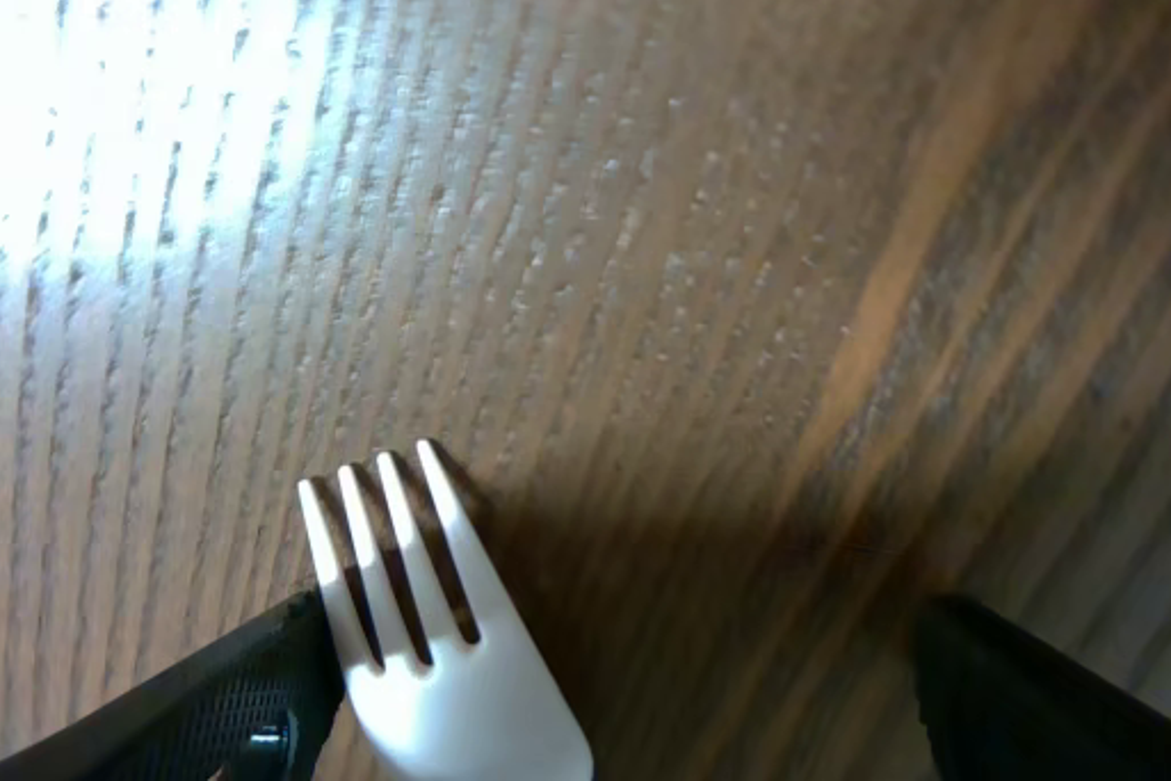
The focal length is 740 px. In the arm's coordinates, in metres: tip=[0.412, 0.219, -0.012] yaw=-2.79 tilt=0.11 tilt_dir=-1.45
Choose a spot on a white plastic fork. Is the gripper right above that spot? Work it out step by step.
White plastic fork: pixel (466, 715)
Where the gripper would land: (613, 627)
Gap right in the image ≈ -0.019 m
Gap up in the image ≈ -0.008 m
Image right, in the arm's axes = (cos(yaw), sin(yaw)) = (cos(-2.79), sin(-2.79)) = (-0.939, -0.344)
Image up, in the arm's axes = (-sin(yaw), cos(yaw)) = (0.344, -0.939)
Move = gap right · image right + gap up · image up = -0.019 · (-0.939, -0.344) + (-0.008) · (0.344, -0.939) = (0.015, 0.014) m
New position = tip + move = (0.412, 0.219) + (0.015, 0.014) = (0.427, 0.233) m
Length of the move = √(0.015² + 0.014²) = 0.021 m
Lined up (within 0.02 m)? 0.021 ≥ 0.02, so no
